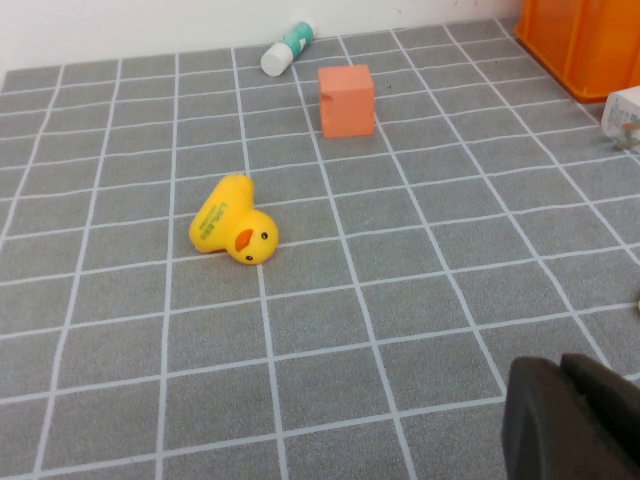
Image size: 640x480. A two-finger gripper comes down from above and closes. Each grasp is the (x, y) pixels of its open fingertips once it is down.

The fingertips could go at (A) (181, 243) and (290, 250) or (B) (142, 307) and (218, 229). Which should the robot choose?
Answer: A

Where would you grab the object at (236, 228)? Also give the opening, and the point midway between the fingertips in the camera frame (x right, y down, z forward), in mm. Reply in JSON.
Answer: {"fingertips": [[173, 252], [295, 230]], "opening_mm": 68, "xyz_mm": [-45, -4, 335]}

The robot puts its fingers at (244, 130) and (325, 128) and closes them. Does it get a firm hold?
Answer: No

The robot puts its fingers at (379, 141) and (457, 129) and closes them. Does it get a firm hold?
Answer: No

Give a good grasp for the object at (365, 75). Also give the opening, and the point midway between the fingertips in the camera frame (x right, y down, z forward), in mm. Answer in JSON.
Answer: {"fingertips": [[306, 116], [385, 111]], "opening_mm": 57, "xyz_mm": [21, -98, 439]}

